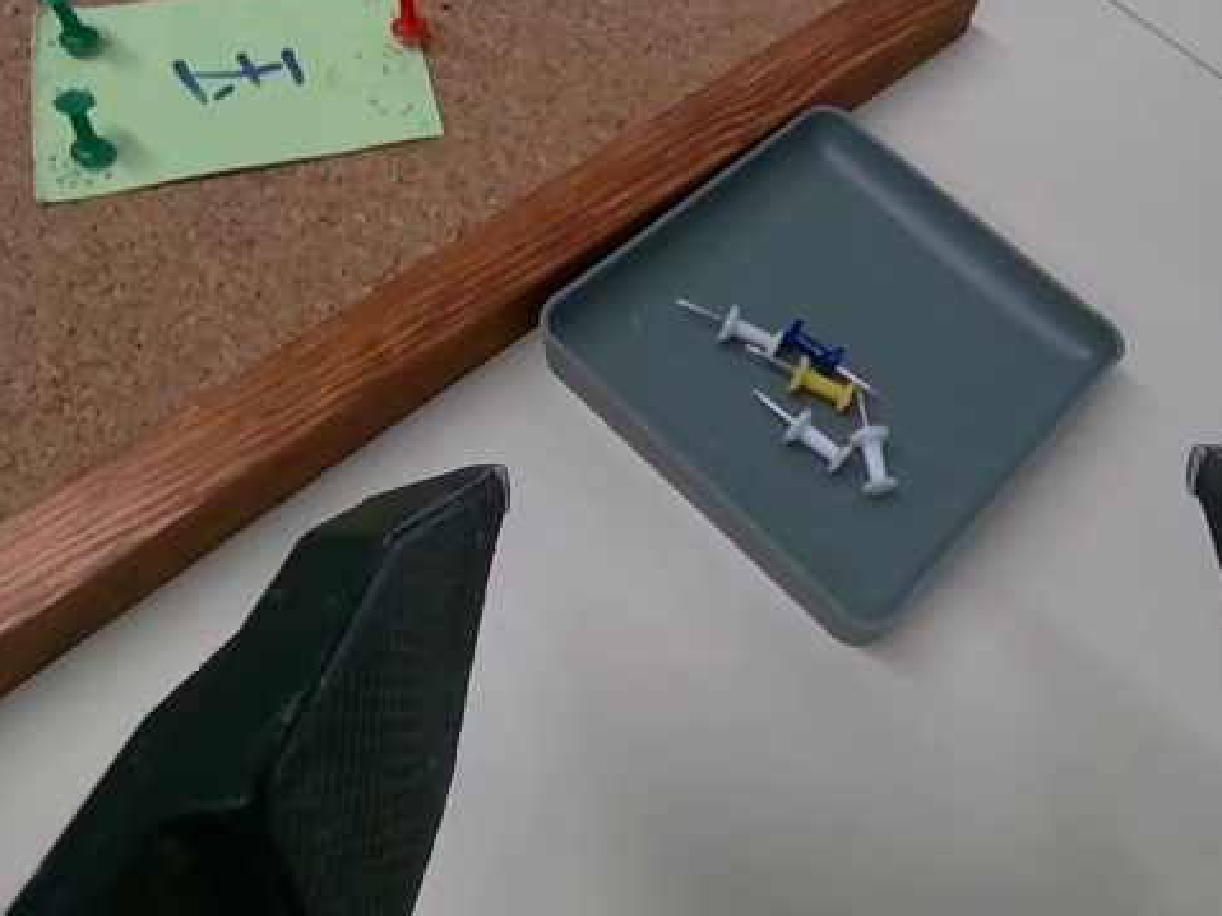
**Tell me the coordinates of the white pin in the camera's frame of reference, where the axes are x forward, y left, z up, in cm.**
20.5, -0.8, -0.9

